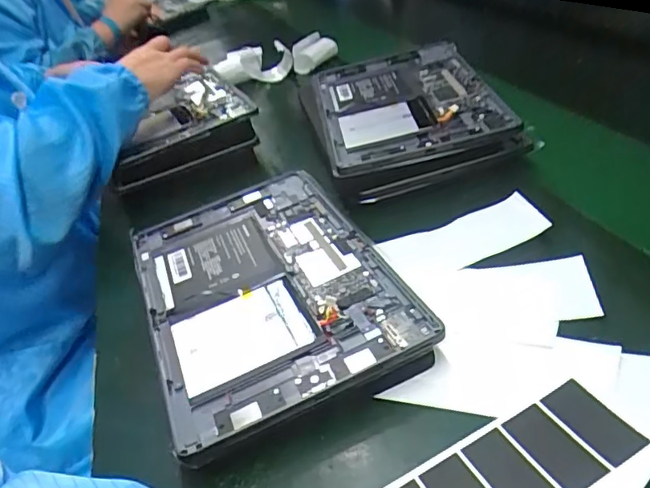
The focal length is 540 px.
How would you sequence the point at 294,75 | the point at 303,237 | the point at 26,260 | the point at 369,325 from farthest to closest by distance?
the point at 294,75, the point at 26,260, the point at 303,237, the point at 369,325

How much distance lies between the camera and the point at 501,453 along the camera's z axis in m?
0.291

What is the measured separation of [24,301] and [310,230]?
0.406 m

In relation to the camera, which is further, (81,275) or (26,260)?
(81,275)

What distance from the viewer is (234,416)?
305mm

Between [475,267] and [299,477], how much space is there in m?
0.195

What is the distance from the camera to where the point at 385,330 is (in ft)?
1.098

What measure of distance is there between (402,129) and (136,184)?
292mm

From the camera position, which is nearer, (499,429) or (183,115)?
(499,429)

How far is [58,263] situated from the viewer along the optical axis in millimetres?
637

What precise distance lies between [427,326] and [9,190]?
0.392 metres

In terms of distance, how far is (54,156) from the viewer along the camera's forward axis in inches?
20.99

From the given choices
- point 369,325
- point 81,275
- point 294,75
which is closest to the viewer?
point 369,325

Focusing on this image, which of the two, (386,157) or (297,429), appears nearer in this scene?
(297,429)

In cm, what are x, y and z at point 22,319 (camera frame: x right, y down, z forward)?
(-36.3, 9.0, 65.2)

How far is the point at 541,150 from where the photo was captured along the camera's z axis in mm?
487

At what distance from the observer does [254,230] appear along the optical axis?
0.463 metres

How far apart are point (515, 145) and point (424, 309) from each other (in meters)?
0.220

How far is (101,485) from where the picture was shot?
0.680 feet

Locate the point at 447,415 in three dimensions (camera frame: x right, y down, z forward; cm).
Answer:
(6.9, 9.7, 30.8)

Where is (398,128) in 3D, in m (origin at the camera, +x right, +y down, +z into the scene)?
(0.070, -0.110, 0.517)

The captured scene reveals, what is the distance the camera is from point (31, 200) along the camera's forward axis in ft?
1.616

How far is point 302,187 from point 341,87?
18.1 centimetres
